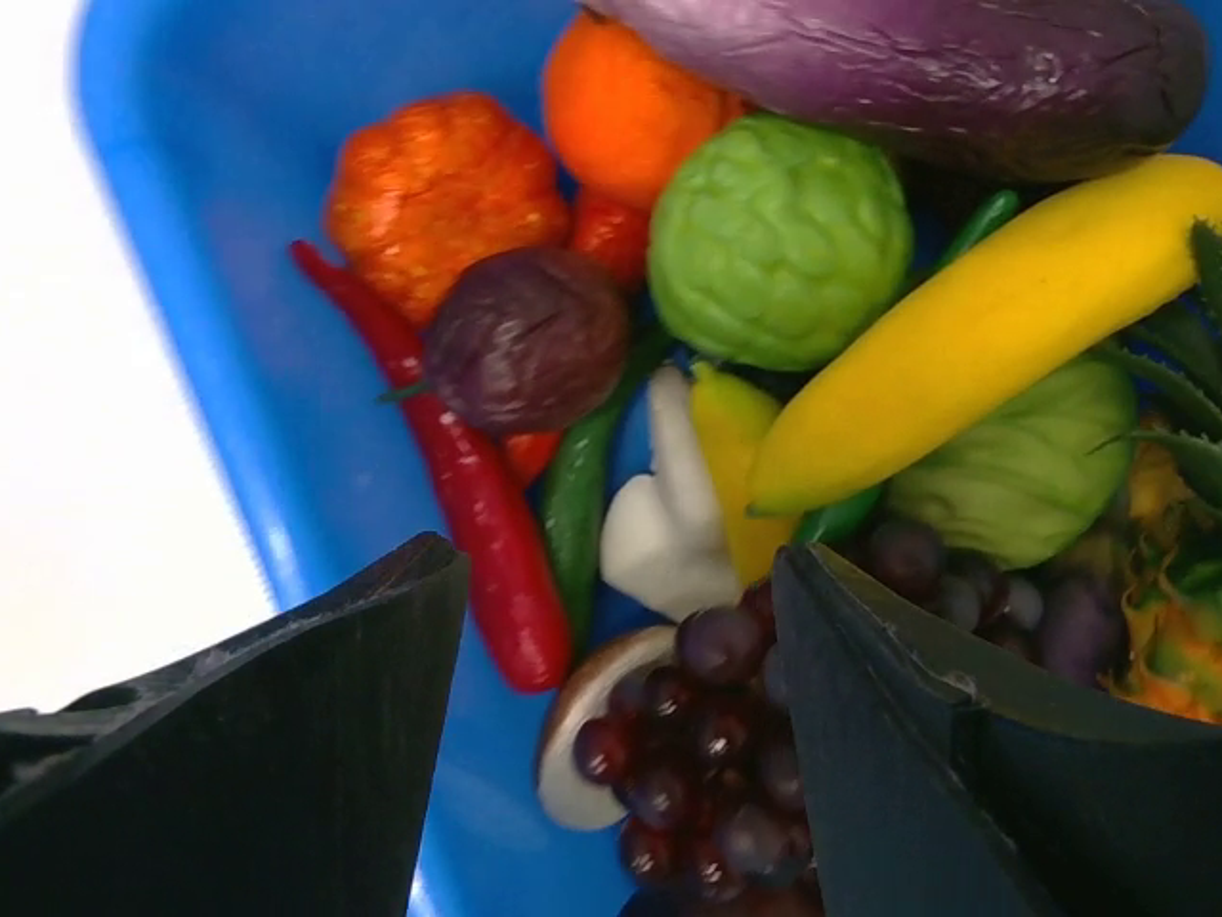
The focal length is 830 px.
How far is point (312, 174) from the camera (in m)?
0.260
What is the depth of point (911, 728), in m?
0.080
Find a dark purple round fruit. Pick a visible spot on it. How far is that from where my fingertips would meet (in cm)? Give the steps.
Where the fingertips would meet: at (615, 556), depth ≈ 14.9 cm
Dark purple round fruit: at (722, 644), depth ≈ 21.7 cm
Ahead = object depth − fingertip depth = 21.7 − 14.9 = 6.8 cm
Right of the fingertips ≈ 2.7 cm
Down from the fingertips ≈ 3.2 cm
Distance = √(ahead² + right² + down²) = √(6.8² + 2.7² + 3.2²) = 8.0 cm
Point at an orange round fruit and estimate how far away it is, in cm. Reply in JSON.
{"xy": [632, 113], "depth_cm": 23.7}
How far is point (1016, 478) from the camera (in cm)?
22.4
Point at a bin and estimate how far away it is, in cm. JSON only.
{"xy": [228, 86], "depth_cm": 22.2}
